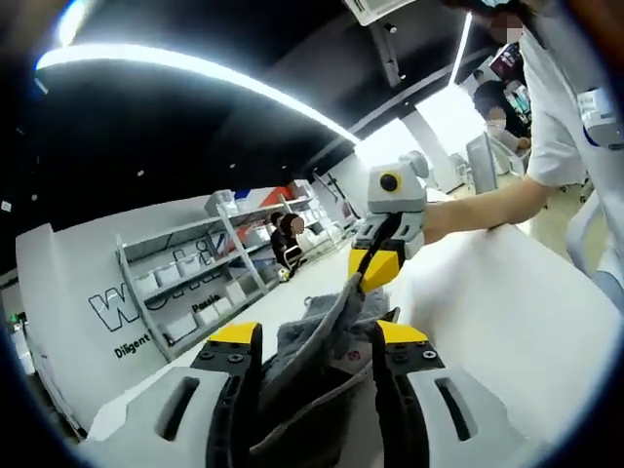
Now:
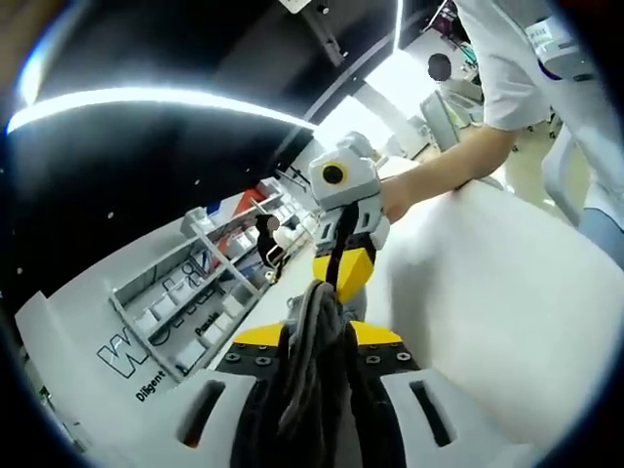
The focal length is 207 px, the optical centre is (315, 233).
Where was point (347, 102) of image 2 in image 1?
[394, 125]
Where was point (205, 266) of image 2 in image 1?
[219, 248]
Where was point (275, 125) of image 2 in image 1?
[321, 130]
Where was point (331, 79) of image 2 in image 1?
[384, 98]
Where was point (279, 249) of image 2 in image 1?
[298, 250]
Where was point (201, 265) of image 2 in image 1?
[215, 246]
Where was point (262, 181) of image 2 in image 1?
[295, 182]
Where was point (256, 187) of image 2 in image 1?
[288, 186]
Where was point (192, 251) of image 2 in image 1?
[211, 229]
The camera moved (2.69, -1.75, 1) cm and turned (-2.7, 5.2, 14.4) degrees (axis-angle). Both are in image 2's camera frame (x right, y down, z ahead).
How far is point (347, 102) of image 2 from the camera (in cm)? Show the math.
In image 1: (394, 125)
Lens distortion: too large to triangulate
Depth by eye ≈ 483.7 cm
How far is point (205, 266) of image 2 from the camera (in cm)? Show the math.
In image 1: (219, 248)
Lens distortion: too large to triangulate
Depth by eye ≈ 293.4 cm
